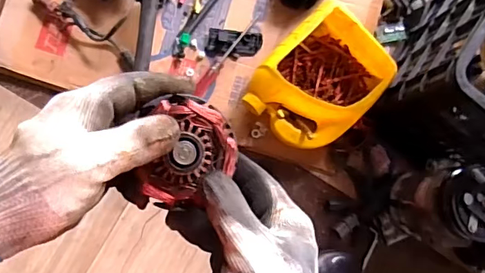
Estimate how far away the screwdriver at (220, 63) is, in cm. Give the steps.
Edge pixels: (252, 20), (200, 98)
True size across the line of sight ≈ 16.7 cm
Size in the image = sqrt((252 - 200)^2 + (98 - 20)^2) = 94 px
Focal length ≈ 450 px
Depth = focal length * true size / size in the image = 450 * 16.7 / 94 = 79.9 cm
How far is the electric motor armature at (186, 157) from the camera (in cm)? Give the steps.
Edge pixels: (186, 95), (186, 204)
True size across the line of sight ≈ 7.3 cm
Size in the image = 204 - 95 = 109 px
Depth = focal length * true size / size in the image = 450 * 7.3 / 109 = 30.1 cm
